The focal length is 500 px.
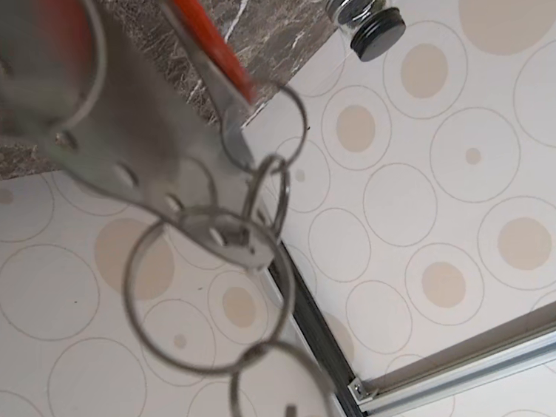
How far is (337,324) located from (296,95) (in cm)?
32.1

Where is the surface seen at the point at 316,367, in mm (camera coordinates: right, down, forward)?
(60, 223, 726)

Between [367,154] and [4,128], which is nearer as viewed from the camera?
[4,128]

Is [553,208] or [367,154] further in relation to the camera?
[367,154]

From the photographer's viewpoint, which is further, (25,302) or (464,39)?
(464,39)

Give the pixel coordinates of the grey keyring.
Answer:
(285, 347)

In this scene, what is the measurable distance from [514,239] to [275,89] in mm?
344

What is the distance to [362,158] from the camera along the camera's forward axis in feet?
2.185

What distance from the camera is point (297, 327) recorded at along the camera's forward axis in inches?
29.40

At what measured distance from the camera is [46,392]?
0.488 m

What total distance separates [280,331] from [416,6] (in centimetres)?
44.2

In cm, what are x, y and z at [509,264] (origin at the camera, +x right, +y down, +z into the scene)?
(27.6, 6.3, 57.6)

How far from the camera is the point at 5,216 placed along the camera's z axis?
54.6 centimetres

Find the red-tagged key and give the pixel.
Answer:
(180, 2)

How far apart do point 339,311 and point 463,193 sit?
25.3 centimetres

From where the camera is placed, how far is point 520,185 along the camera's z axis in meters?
0.554

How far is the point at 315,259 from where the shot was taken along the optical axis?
2.446ft

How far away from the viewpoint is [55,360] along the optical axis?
508 millimetres

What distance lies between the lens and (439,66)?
585 mm
